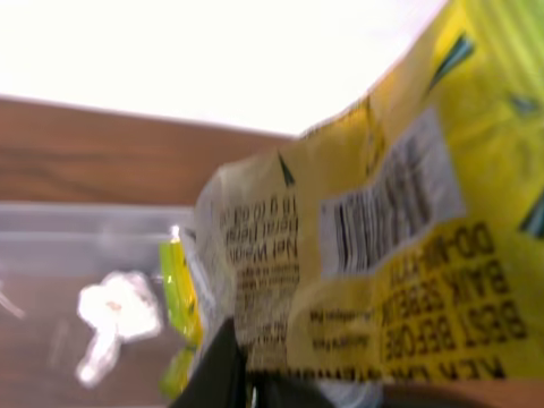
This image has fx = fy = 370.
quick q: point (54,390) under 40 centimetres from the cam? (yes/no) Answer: Yes
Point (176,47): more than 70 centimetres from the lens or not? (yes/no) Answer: No
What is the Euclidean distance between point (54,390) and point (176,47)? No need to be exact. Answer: Around 32 centimetres.
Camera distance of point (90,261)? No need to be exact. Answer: 30 centimetres from the camera.
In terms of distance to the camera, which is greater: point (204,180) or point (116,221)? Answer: Point (204,180) lies farther out.
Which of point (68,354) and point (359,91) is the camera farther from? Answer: It's point (359,91).
